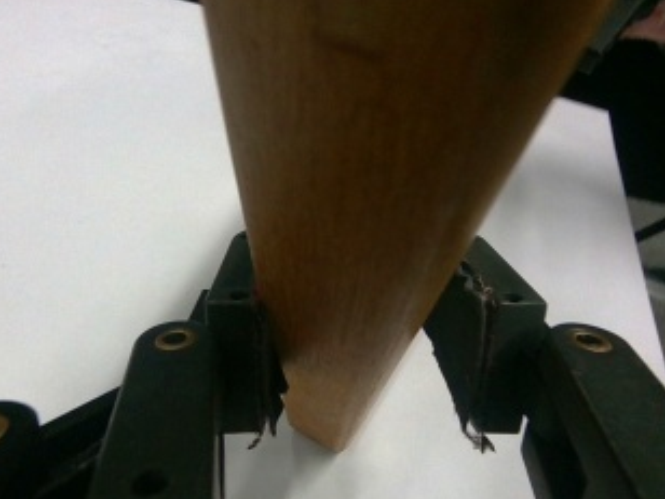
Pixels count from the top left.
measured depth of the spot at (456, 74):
3.4 centimetres
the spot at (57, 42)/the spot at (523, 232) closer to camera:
the spot at (523, 232)
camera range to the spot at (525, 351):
7.1 centimetres
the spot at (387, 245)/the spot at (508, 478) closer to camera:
the spot at (387, 245)
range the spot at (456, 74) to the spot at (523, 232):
25.0 centimetres
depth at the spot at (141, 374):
6.0 centimetres
